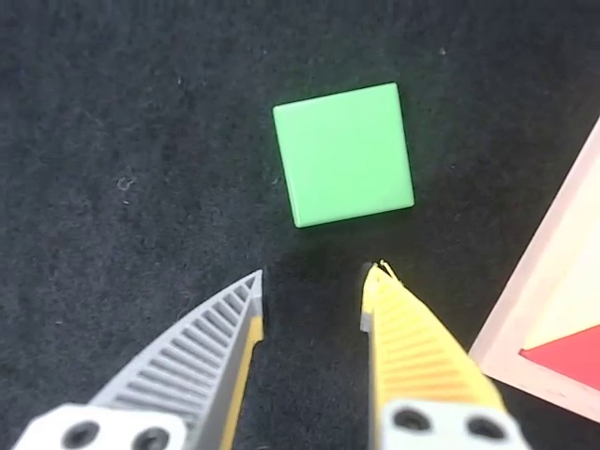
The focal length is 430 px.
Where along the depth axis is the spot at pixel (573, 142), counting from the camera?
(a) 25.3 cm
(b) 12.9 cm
b
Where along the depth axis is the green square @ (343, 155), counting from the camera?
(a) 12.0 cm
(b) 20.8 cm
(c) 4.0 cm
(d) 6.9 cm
a
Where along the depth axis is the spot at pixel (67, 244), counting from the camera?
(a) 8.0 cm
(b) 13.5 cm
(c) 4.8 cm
b
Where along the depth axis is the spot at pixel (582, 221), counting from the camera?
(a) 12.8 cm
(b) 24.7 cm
a
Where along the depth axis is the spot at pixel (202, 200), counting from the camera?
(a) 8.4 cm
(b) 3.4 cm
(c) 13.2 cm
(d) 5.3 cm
c
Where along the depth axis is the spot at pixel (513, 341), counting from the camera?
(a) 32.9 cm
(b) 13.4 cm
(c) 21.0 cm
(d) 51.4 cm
b
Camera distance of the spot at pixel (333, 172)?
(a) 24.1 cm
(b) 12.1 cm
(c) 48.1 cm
b
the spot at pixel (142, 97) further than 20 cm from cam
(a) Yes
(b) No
b
